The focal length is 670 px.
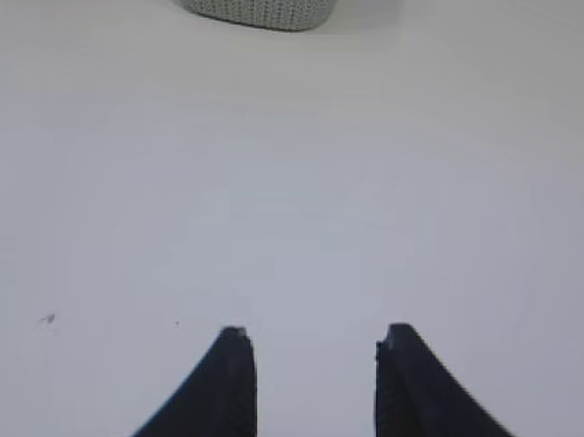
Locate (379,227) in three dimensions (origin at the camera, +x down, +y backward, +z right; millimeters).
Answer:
(6, -421, 55)

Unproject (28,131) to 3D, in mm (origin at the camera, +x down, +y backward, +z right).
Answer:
(-56, -441, -170)

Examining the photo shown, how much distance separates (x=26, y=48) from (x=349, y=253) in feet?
0.914

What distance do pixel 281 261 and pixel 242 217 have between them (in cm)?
3.9

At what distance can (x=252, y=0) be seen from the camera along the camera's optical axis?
1.654ft

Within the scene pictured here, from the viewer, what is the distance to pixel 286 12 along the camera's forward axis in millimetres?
511

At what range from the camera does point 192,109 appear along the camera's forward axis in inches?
18.45

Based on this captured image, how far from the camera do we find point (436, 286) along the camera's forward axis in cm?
39.7

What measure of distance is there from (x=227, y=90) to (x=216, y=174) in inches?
3.16

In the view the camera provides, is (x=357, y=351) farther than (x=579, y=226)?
No

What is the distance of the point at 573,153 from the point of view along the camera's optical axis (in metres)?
0.477

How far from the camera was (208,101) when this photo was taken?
47.5 centimetres

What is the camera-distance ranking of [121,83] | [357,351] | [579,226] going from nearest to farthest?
[357,351] → [579,226] → [121,83]

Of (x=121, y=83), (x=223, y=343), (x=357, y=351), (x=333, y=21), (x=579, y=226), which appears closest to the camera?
(x=223, y=343)

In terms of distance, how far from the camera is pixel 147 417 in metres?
0.337

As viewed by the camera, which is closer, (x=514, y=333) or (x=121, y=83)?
(x=514, y=333)

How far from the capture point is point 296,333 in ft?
1.217

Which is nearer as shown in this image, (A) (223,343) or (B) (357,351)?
(A) (223,343)

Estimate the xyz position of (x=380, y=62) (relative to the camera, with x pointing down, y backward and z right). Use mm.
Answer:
(-122, -520, 69)

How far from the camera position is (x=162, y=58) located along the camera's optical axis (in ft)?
1.635

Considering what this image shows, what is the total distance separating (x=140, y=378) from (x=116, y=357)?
0.058 ft

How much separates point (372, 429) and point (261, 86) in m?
0.260

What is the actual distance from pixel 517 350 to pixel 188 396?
0.321 metres
